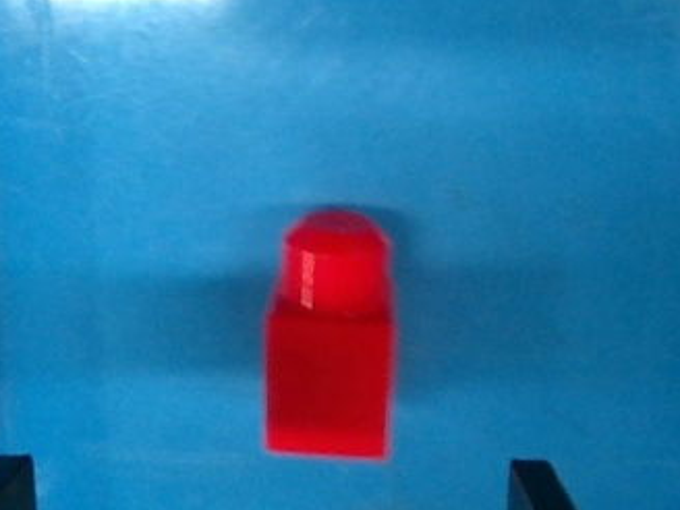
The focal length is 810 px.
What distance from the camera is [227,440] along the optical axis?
9.36 inches

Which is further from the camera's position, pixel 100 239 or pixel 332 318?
pixel 100 239

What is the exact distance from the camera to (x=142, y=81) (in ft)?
0.66

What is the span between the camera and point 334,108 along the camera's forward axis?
0.20 metres

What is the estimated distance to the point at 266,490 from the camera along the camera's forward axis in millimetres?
243

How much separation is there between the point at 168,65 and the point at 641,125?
0.397ft

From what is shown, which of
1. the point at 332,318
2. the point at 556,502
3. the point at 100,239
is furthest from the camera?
the point at 100,239

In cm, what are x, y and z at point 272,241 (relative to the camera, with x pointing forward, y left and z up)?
(21.7, 1.8, 0.4)

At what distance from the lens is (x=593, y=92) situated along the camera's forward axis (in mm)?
201

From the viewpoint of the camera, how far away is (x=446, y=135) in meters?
0.21

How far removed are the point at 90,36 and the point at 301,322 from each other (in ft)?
0.29

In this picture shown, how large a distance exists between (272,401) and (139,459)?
65mm

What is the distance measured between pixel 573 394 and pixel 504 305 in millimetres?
34

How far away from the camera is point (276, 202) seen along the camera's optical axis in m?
0.21

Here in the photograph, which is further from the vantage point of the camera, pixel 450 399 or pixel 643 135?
pixel 450 399

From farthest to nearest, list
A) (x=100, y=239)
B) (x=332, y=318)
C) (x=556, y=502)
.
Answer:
(x=100, y=239), (x=332, y=318), (x=556, y=502)

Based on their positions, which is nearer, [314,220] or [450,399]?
[314,220]

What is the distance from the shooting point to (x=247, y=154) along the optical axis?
0.683 ft

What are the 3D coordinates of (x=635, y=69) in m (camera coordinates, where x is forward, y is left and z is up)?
(0.199, -0.073, 0.046)

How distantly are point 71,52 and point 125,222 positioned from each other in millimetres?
47

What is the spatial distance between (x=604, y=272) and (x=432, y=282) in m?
0.05

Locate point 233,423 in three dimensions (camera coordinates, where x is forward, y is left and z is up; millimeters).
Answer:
(236, 31, -49)

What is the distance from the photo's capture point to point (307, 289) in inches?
7.59
